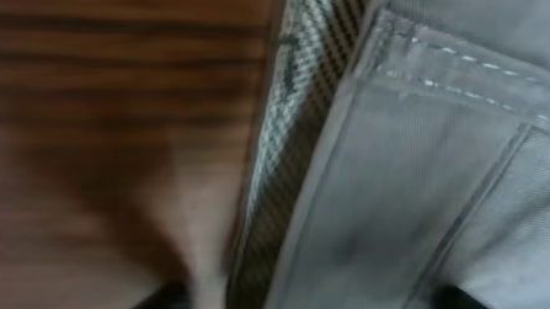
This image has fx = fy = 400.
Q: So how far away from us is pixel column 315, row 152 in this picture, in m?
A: approximately 0.094m
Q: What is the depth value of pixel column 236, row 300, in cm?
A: approximately 11.1cm
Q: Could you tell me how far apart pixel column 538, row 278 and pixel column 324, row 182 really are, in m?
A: approximately 0.084m
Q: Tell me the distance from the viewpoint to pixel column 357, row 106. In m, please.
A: approximately 0.091m
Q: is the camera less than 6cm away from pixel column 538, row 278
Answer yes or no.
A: no
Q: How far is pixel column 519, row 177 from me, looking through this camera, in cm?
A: approximately 10.3cm
